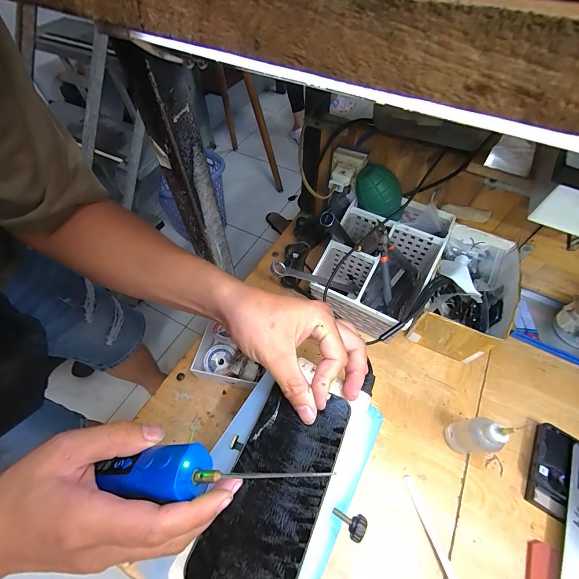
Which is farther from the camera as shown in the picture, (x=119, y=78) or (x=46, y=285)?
(x=119, y=78)

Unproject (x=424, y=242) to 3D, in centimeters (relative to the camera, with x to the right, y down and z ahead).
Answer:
(20.0, -6.9, 42.3)

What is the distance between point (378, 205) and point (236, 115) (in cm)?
182.3

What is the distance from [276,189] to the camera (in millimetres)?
1675

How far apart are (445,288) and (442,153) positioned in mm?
181

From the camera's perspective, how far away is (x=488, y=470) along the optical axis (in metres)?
0.345

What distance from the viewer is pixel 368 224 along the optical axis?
0.452 metres

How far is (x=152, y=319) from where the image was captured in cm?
124.2

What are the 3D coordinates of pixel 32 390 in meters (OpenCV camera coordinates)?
(-0.258, 0.102, 0.287)

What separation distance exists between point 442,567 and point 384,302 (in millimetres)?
300

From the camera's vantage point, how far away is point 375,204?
41.8cm

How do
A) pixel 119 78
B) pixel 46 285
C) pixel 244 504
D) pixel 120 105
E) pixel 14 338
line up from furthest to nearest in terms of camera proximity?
1. pixel 120 105
2. pixel 119 78
3. pixel 46 285
4. pixel 14 338
5. pixel 244 504

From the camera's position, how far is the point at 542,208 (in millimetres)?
269

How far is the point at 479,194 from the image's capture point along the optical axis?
38.8 cm

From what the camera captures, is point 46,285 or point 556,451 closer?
point 556,451

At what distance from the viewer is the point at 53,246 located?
298 mm

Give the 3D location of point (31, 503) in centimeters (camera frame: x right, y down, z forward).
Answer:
(-15.6, 12.9, 17.2)

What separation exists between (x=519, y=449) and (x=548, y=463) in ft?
0.090

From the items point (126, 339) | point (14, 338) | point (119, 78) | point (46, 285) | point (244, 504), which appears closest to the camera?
point (244, 504)

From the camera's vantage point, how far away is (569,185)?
0.241m

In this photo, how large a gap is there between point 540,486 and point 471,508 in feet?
0.269

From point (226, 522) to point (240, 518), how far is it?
10 mm

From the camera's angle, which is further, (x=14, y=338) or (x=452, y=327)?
(x=452, y=327)
